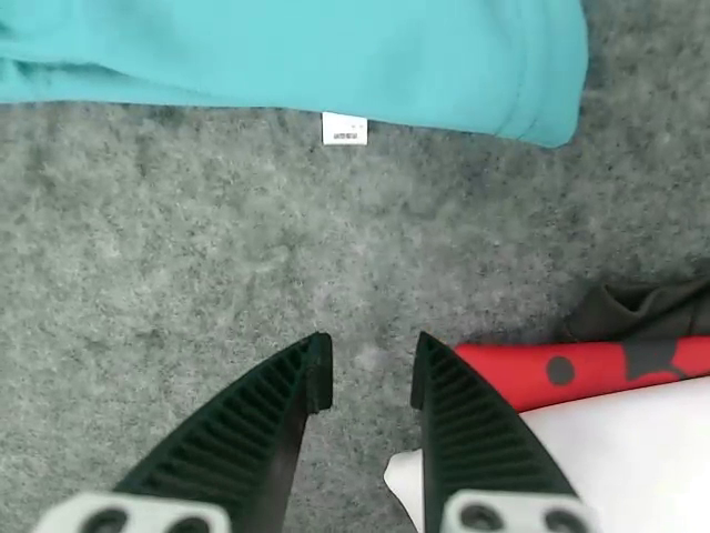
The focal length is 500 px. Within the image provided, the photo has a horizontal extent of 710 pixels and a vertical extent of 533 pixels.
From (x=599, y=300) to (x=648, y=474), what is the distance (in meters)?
0.056

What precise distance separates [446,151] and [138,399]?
14.4 centimetres

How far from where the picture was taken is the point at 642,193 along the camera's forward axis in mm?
170

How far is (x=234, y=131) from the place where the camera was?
0.159 metres

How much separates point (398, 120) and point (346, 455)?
0.133 m

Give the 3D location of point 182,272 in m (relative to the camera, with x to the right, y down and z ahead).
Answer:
(-0.063, 0.002, 0.174)

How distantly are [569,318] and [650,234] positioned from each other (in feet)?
0.130

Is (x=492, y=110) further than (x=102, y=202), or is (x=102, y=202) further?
(x=102, y=202)

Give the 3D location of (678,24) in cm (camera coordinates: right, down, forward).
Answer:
(9.6, -7.4, 15.3)

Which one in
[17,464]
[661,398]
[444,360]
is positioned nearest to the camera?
[444,360]

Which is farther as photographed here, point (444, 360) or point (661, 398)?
point (661, 398)

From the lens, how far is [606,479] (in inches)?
6.32

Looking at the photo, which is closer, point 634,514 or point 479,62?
point 479,62

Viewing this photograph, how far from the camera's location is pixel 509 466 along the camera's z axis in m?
0.087

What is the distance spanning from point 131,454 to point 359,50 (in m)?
0.172

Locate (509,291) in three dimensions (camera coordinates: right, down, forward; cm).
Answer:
(5.2, 0.9, 18.0)

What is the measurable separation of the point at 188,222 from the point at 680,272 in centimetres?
17.4

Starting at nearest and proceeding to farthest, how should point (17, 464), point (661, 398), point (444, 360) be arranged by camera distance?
point (444, 360) → point (661, 398) → point (17, 464)

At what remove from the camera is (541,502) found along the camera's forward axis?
0.255ft

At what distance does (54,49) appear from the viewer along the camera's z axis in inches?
5.13

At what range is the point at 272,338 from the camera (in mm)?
183

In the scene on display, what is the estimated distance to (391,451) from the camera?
20.1 cm

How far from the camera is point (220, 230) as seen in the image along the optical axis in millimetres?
169
